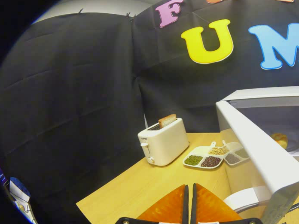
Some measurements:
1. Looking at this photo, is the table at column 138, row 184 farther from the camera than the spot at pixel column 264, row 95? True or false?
True
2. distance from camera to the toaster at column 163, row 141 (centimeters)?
About 50.9 cm from the camera.
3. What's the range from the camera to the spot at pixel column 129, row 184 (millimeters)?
Looks like 460 mm.
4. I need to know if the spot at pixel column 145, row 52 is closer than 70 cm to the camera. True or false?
False
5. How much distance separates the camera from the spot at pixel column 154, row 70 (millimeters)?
Close to 925 mm.
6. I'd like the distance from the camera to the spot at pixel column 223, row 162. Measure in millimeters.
Roughly 393 mm from the viewpoint.
